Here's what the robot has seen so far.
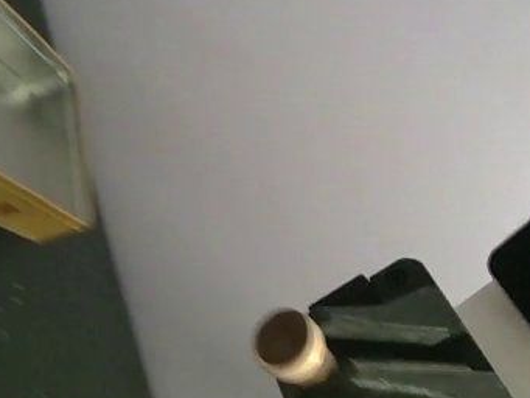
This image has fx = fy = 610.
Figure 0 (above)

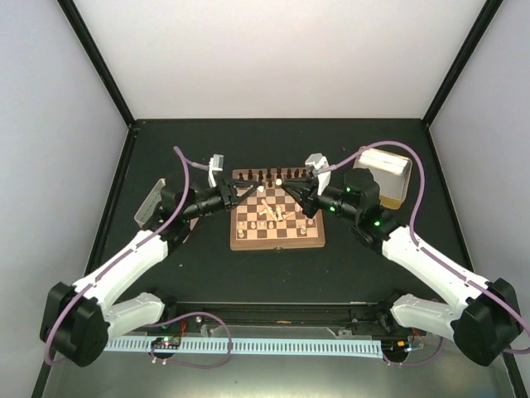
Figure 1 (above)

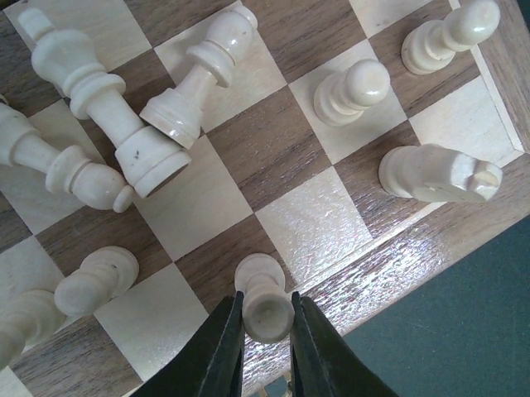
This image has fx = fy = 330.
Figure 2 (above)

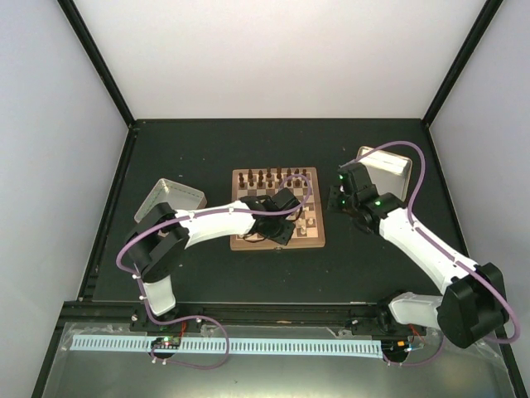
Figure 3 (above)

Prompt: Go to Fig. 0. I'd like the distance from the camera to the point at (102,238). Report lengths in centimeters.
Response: 71.6 cm.

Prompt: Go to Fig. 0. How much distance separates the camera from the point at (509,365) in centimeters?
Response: 21.0 cm.

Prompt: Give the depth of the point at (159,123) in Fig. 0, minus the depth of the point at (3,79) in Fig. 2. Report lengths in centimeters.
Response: 68.9 cm.

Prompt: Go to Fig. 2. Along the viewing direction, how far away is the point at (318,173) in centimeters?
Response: 10.8 cm.

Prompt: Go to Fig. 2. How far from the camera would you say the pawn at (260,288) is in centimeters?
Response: 8.4 cm.

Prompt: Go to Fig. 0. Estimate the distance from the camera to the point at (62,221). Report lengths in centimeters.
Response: 54.0 cm.

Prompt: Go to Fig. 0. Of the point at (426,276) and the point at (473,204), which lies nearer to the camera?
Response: The point at (426,276).

